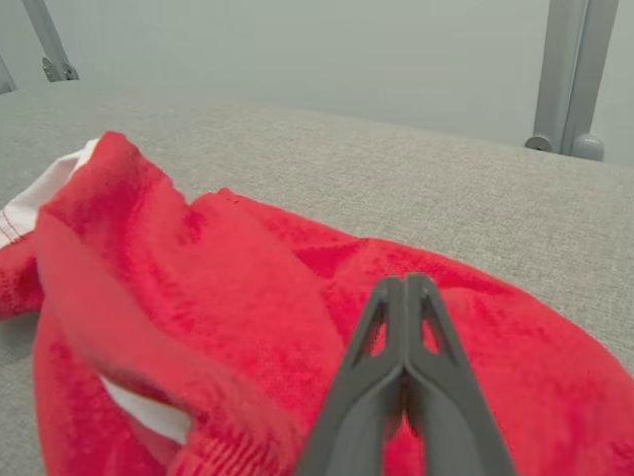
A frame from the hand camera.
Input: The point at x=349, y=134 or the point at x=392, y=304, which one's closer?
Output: point at x=392, y=304
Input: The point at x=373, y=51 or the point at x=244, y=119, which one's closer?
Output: point at x=244, y=119
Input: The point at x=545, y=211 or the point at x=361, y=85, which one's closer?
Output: point at x=545, y=211
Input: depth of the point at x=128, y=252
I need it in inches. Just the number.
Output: 7.8
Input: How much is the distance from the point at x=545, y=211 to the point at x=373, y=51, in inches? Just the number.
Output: 19.2
